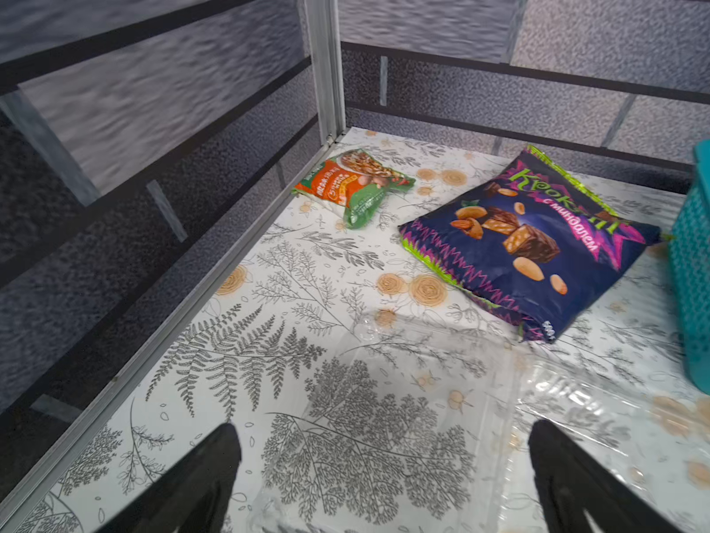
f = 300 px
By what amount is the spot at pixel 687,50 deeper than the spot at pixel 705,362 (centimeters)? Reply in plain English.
10.5 cm.
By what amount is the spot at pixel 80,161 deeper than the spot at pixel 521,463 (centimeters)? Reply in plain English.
3.5 cm.
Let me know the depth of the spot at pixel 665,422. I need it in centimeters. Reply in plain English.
Maybe 22.0 cm.
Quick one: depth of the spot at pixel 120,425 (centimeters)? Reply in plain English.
The camera is 24.7 cm from the spot at pixel 120,425.
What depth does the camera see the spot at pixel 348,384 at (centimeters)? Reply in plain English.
The depth is 25.6 cm.
